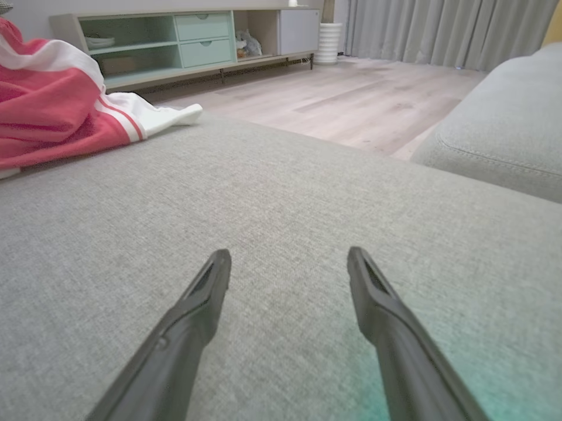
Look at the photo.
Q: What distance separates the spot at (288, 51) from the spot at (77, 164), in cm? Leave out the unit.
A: 262.1
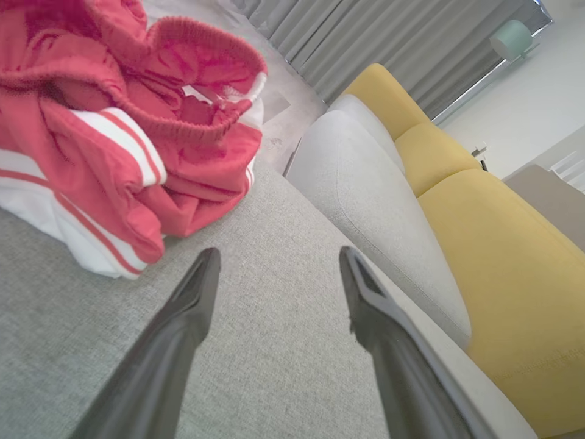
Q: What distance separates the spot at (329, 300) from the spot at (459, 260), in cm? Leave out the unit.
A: 98.7
